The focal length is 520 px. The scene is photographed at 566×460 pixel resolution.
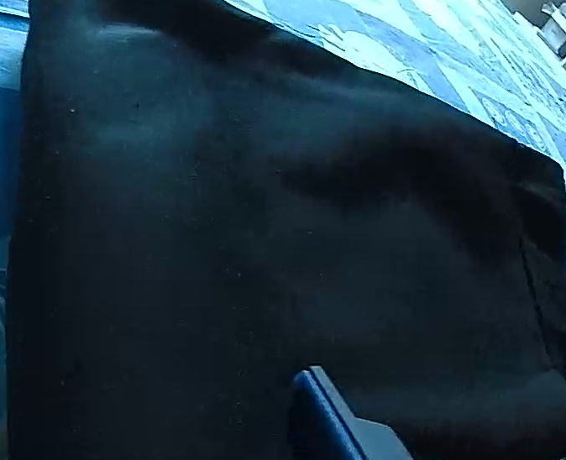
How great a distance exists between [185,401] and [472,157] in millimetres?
189

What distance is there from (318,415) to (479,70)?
1.886ft

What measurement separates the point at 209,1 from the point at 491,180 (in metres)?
0.154

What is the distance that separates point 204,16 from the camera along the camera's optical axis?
18.2 cm

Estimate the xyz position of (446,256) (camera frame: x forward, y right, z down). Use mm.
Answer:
(198, 65, 10)

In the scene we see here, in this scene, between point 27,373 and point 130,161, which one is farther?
point 130,161

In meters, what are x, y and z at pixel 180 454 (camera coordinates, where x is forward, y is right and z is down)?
(0.088, -0.017, 0.041)

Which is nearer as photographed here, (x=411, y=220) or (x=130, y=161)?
(x=130, y=161)

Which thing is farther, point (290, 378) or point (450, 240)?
point (450, 240)

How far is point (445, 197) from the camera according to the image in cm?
21.3

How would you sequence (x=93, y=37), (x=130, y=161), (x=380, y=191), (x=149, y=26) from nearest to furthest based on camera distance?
(x=130, y=161), (x=93, y=37), (x=149, y=26), (x=380, y=191)

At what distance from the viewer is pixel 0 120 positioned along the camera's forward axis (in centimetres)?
16.9

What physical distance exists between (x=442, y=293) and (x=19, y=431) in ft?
0.488

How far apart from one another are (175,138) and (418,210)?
0.351 feet

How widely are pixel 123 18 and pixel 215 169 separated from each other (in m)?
0.066

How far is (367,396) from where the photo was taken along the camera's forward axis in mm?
136

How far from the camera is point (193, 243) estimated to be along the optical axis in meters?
0.118

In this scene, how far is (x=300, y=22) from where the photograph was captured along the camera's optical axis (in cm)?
35.9

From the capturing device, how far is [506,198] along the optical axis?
0.248 m

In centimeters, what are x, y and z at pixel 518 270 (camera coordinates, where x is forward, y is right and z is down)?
(23.4, 11.7, 1.8)

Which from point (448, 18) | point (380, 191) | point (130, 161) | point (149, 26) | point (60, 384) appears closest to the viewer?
point (60, 384)

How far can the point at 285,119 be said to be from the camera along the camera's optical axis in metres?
0.179

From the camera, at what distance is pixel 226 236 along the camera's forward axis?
0.420 ft
